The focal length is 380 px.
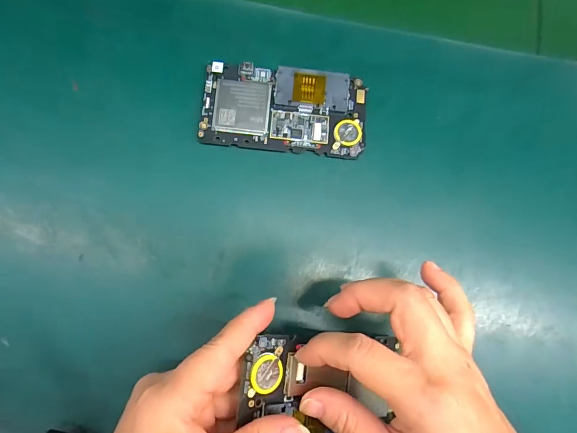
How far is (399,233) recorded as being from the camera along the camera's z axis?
292 mm

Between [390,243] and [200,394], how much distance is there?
0.177 m

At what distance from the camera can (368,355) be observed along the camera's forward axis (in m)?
0.183

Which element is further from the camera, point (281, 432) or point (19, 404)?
point (19, 404)

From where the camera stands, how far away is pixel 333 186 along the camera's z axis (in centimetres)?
29.1

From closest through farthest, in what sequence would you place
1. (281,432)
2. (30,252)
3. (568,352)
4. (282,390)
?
1. (281,432)
2. (282,390)
3. (30,252)
4. (568,352)

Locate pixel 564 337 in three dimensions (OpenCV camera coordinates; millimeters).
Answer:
(199, 87, 293)

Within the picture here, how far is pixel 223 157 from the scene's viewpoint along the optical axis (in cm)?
28.4

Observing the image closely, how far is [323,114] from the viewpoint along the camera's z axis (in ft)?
0.975

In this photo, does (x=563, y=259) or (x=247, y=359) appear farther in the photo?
(x=563, y=259)

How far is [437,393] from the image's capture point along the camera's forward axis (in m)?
0.173

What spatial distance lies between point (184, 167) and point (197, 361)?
154 mm

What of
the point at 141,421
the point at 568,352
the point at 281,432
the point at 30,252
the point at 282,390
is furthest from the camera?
the point at 568,352

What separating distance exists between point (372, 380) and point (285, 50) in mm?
254

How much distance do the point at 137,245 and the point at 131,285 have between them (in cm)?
2.8

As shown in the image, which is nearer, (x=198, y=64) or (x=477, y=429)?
(x=477, y=429)

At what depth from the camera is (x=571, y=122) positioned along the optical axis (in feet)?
1.048

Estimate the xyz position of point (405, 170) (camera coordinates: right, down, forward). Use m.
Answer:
(0.089, -0.035, 0.299)

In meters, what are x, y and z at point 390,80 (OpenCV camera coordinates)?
(0.079, -0.107, 0.308)

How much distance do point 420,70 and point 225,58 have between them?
0.508 feet

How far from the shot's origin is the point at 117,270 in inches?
10.29

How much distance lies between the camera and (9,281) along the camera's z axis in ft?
0.813
